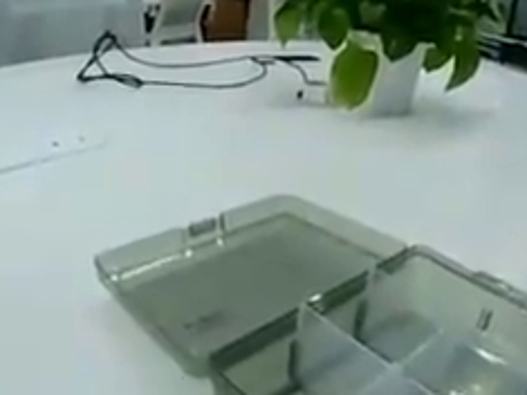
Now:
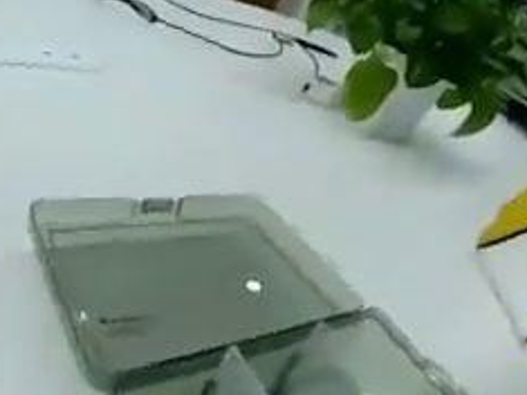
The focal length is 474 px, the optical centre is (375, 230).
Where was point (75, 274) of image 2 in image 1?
[151, 302]
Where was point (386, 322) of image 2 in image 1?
[431, 253]
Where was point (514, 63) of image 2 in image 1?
[479, 5]
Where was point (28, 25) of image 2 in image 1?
[30, 127]
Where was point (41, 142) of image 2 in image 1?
[83, 213]
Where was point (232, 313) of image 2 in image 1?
[295, 286]
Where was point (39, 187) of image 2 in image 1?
[91, 247]
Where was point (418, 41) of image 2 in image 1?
[384, 17]
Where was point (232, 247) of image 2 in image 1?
[279, 238]
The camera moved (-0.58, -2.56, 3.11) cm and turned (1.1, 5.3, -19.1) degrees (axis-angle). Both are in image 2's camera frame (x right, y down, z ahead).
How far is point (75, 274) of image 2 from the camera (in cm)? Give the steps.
Match in image 1: (151, 302)
Lens distortion: too large to triangulate
Depth by eye ~ 18.8 cm
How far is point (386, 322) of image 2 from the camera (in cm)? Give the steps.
Match in image 1: (431, 253)
Lens distortion: small
Corrected for the turn = (431, 253) rotated by (-1.1, -5.3, 19.1) degrees = (376, 272)
Parallax in y = 272 - 322 = -50 px
Pixels from centre = 272 - 230 = 42 px
Depth = (focal length * move down - pixels from centre * move ahead) / parallax = (474 * (-2.56) - 42 * 3.11) / (-50) = (-1213.44 - 130.62) / (-50) = -1344.06 / (-50) = 26.9 cm
